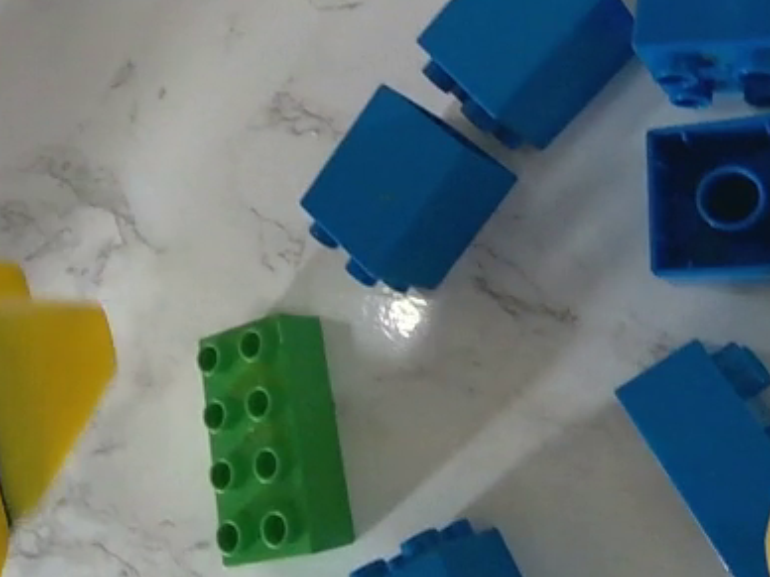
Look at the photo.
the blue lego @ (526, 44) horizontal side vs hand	right
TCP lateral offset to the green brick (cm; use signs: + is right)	-2.9
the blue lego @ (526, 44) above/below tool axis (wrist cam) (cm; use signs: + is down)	-3.2
